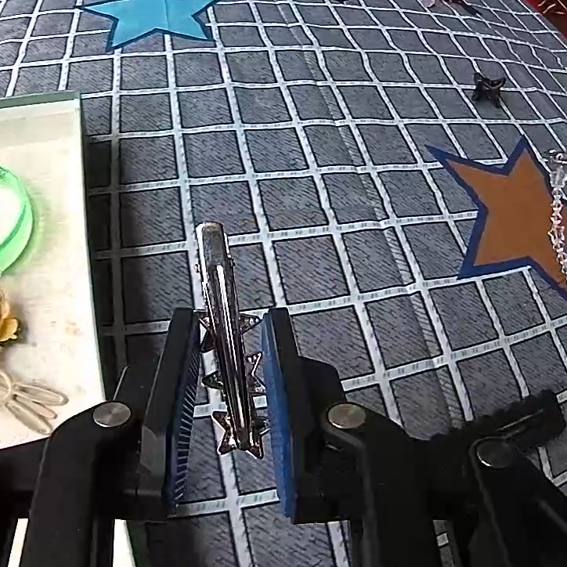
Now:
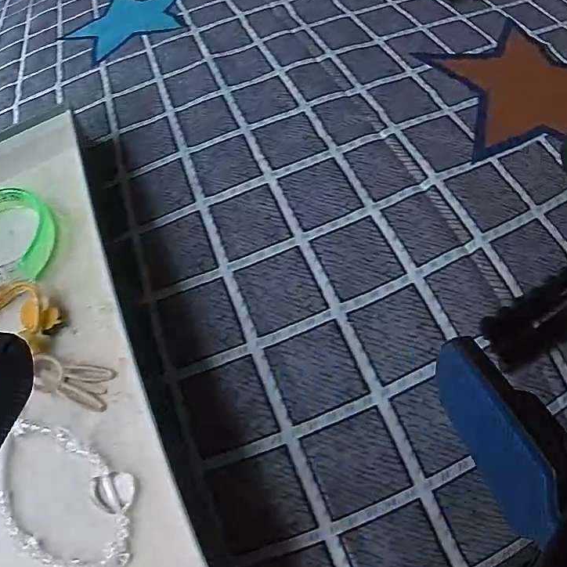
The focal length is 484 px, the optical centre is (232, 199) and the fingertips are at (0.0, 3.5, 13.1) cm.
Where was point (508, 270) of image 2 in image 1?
[465, 393]
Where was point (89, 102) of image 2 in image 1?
[94, 90]
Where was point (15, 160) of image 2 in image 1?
[5, 133]
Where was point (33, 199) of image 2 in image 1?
[16, 184]
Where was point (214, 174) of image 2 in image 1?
[210, 216]
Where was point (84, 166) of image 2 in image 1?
[83, 167]
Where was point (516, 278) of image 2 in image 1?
[471, 402]
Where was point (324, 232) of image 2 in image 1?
[306, 311]
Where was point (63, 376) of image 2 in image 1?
[12, 392]
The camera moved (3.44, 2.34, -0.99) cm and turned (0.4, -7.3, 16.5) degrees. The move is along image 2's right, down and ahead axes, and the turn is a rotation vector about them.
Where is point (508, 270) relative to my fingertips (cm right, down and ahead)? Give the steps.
In image 1: (465, 393)
Lens distortion: too large to triangulate
Depth by eye ~ 19.7 cm
Right of the camera ~ 12.8 cm
Down from the camera ~ 3.3 cm
From the fingertips = (right, down, depth) - fingertips = (12.8, 3.3, 19.7) - (0.0, 3.5, 13.1) = (12.8, -0.2, 6.6) cm
Would the fingertips close on that exact spot? no
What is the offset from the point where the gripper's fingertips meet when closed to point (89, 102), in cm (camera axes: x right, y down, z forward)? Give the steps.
In image 1: (94, 90)
Lens distortion: small
Without the rotation = (94, 90) rotated by (-0.4, 7.3, -16.5) degrees = (134, 130)
Parallax in x = 134 - 89 = 45 px
Pixels from centre = 134 - 232 = -98 px
Depth = (focal length * move right - pixels from centre * move ahead) / parallax = (484 * 3.44 - (-98) * (-0.99)) / 45 = (1664.96 - 97.02) / 45 = 1567.94 / 45 = 34.8 cm
Right of the camera ~ -10.7 cm
Down from the camera ~ -7.3 cm
From the fingertips = (right, down, depth) - fingertips = (-10.7, -7.3, 34.8) - (0.0, 3.5, 13.1) = (-10.7, -10.8, 21.7) cm
Would the fingertips close on that exact spot? no
